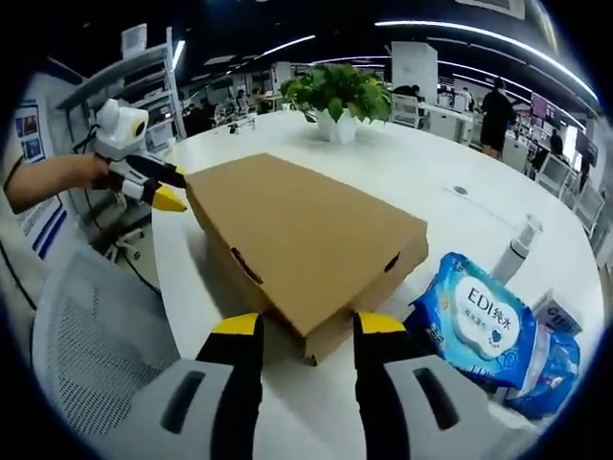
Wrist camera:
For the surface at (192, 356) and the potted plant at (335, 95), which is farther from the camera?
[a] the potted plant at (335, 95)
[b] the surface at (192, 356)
[a]
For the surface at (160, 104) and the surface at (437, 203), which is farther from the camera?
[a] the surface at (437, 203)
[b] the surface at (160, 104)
[b]
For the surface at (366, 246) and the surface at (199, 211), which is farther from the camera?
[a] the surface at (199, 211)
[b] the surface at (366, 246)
[a]
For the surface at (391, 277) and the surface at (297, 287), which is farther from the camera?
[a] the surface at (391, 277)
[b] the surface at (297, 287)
[a]
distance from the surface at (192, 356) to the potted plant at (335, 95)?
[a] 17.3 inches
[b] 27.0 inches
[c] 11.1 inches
[b]
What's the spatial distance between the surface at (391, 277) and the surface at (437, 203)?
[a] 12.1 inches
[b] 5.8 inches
[a]
